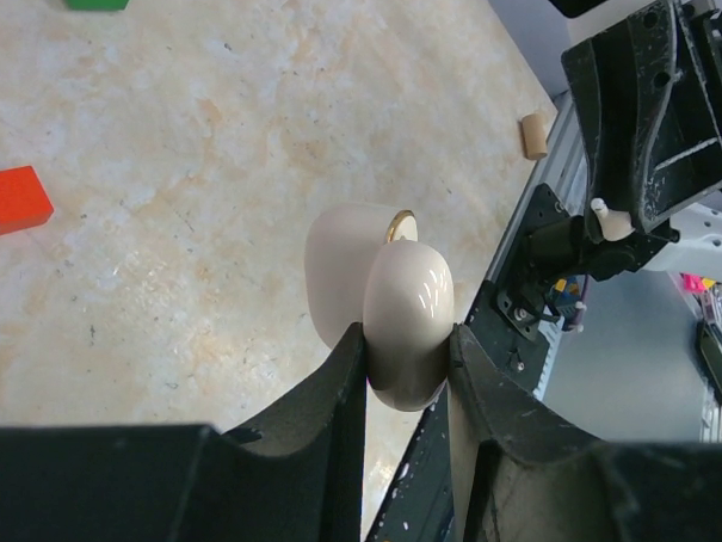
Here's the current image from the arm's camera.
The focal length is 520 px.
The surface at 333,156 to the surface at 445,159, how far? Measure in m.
Roughly 0.141 m.
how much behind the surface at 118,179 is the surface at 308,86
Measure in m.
0.105 m more distance.
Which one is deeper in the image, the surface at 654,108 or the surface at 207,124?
The more distant is the surface at 207,124.
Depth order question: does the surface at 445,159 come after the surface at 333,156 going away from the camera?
yes
